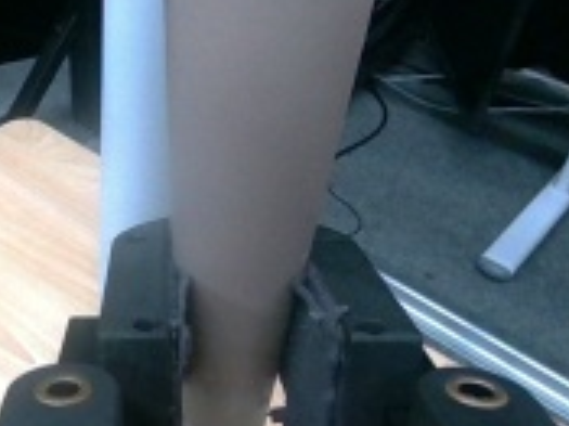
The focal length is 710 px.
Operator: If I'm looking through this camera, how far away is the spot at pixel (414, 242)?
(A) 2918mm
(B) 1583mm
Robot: B
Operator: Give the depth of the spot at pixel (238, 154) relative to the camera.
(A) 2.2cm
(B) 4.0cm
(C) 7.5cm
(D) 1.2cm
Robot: C
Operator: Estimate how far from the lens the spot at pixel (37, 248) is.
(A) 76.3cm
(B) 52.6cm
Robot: B
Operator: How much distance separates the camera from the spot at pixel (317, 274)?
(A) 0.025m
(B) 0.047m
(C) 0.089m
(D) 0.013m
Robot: C
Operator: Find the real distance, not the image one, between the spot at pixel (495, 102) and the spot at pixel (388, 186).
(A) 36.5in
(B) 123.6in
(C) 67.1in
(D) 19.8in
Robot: D
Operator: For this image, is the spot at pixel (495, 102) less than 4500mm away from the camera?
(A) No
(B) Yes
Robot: B
